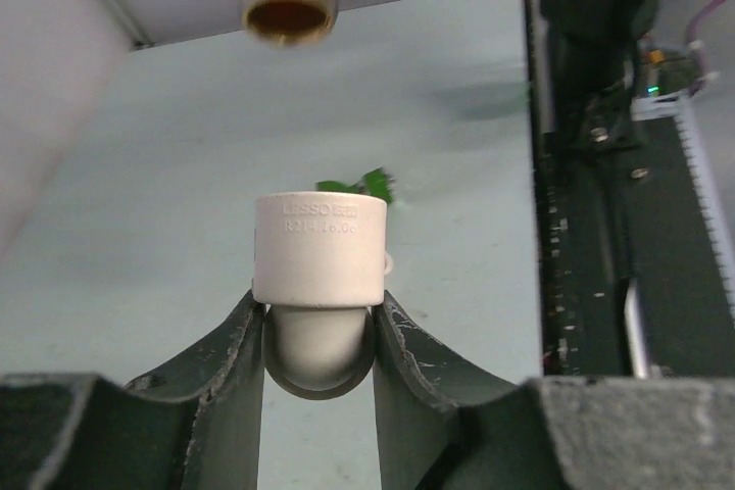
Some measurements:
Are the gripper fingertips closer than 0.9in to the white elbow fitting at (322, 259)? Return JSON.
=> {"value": false}
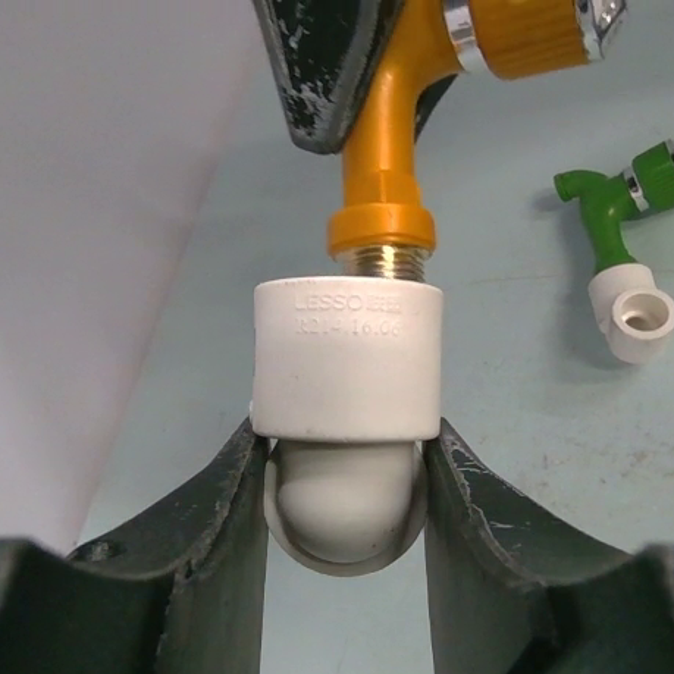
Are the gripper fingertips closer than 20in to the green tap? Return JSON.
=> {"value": true}
